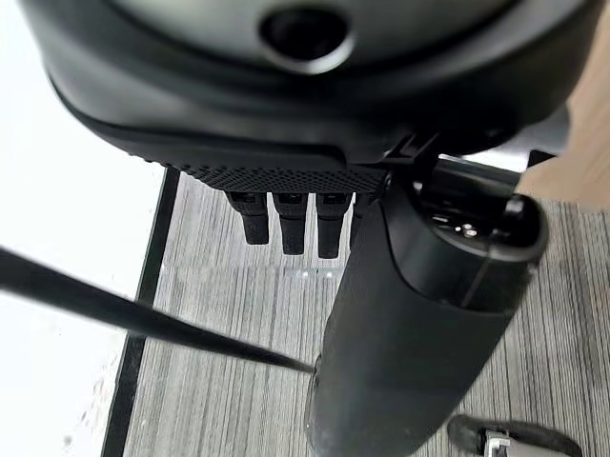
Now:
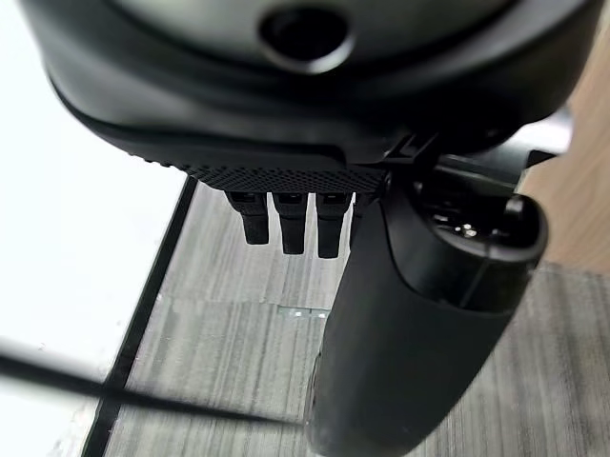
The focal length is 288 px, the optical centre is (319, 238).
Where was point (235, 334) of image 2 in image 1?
[244, 298]
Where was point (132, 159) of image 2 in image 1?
hidden
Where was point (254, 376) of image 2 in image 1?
[267, 336]
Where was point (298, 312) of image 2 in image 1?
[305, 273]
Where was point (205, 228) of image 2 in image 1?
[200, 193]
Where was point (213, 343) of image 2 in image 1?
[223, 307]
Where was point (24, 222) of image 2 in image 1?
[8, 200]
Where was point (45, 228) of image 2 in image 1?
[31, 205]
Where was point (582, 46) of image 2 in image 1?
on the gripper
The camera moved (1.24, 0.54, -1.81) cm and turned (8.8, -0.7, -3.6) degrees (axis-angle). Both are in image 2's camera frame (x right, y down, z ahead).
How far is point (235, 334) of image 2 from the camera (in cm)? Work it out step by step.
Match in image 1: (244, 298)
Lens distortion: small
Corrected for the turn = (244, 298) rotated by (-8.8, 0.7, 3.6) degrees = (239, 341)
Shift in y = 341 - 334 = 7 px, too small to triangulate
Depth by eye: about 54.2 cm
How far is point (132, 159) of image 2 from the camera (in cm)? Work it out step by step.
Match in image 1: hidden, so can't triangulate
Depth by eye: about 56.6 cm
